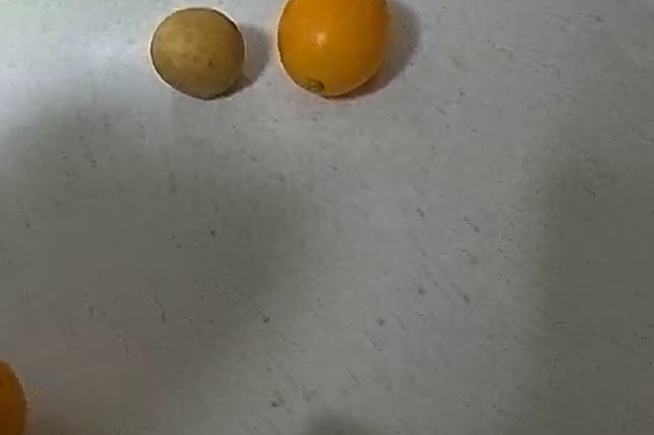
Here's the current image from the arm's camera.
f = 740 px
If this photo were flipped horizontally, which side would the speckled yellow-brown fruit at pixel (196,51) be on, left or right?
[A] right
[B] left

[A] right

Of the two sideways gaps around the speckled yellow-brown fruit at pixel (196,51), is the gap to the left border the smaller one?
[A] yes
[B] no

[A] yes

